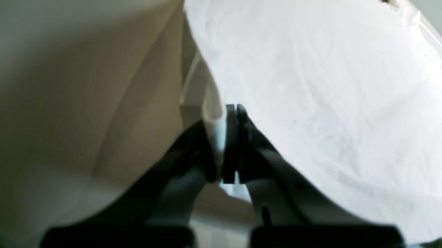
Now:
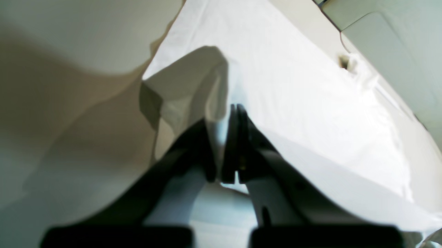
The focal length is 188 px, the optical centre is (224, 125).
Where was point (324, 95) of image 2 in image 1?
[359, 31]
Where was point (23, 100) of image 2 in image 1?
[91, 48]
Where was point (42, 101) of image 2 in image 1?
[104, 48]
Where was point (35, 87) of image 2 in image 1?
[97, 38]
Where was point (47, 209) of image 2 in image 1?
[122, 125]
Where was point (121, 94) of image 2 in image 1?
[161, 40]
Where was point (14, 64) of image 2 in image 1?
[79, 23]
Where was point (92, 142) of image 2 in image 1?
[145, 77]
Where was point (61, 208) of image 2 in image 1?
[132, 125]
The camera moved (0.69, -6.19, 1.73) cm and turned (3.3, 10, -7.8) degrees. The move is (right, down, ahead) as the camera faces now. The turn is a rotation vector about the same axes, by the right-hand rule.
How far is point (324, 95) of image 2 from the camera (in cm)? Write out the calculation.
In image 1: (359, 31)
Lens distortion: small
Corrected for the turn = (359, 31) rotated by (-3.3, -10, 7.8) degrees = (321, 67)
Shift in y = 67 - 95 = -28 px
Pixels from centre = 67 - 125 = -58 px
Depth = (focal length * move down - pixels from centre * move ahead) / shift = (188 * (-6.19) - (-58) * 1.73) / (-28) = (-1163.72 - (-100.34)) / (-28) = -1063.38 / (-28) = 38.0 cm
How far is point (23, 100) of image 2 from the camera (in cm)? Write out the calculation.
In image 1: (91, 48)
Lens distortion: too large to triangulate
Depth ~ 13.7 cm
